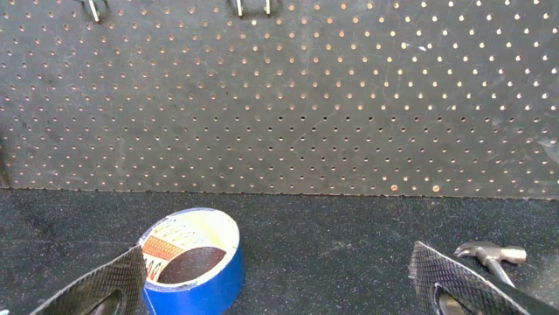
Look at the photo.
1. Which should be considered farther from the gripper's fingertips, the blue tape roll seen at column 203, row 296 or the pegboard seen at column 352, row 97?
The pegboard.
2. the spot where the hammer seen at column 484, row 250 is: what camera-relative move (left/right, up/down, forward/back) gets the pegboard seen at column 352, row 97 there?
11.3 cm to the right, then 15.3 cm down, then 4.5 cm back.
